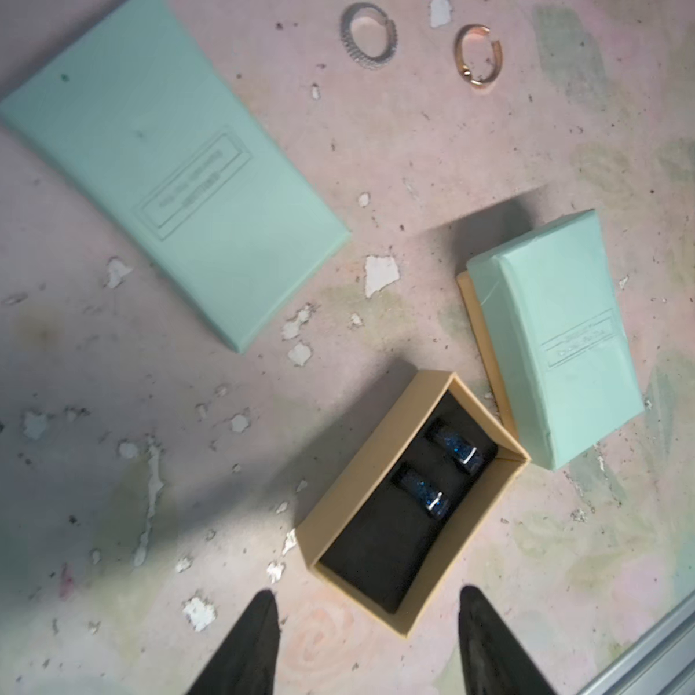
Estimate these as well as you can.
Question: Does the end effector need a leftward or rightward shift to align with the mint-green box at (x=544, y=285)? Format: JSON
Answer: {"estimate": "right"}

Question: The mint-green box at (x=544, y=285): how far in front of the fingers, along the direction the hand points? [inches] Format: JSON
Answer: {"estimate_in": 3}

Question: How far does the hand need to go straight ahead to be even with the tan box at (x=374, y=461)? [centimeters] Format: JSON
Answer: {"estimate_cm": 4}

